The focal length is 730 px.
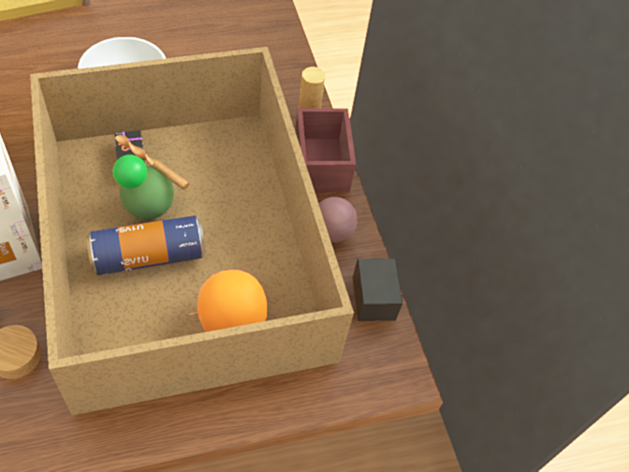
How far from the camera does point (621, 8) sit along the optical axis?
0.825 m

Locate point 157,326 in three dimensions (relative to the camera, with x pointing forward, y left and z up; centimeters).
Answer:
(84.2, 18.2, -10.5)

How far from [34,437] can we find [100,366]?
0.448 ft

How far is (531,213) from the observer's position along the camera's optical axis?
1.086 m

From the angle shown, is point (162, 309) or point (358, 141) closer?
point (162, 309)

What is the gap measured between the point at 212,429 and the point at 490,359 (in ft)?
2.189

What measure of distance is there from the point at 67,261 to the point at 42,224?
0.394ft

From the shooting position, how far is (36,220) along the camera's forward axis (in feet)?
2.991

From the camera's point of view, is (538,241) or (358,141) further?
(358,141)

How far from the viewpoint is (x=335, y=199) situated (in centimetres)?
90.8

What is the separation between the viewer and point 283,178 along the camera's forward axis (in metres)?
0.949

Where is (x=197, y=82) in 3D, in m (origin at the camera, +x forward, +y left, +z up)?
(0.962, 0.154, 0.202)

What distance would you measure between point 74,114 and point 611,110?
667 millimetres

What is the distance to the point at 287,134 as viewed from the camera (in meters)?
0.876

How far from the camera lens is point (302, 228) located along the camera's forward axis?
0.878 metres

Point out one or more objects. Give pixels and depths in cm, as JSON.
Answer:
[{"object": "block", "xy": [376, 289], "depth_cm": 85.0}, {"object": "bin", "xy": [327, 145], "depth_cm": 102.3}, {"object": "cylinder", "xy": [13, 351], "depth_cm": 78.8}]

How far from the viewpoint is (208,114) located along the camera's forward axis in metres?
1.016

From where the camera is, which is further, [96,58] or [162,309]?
[96,58]
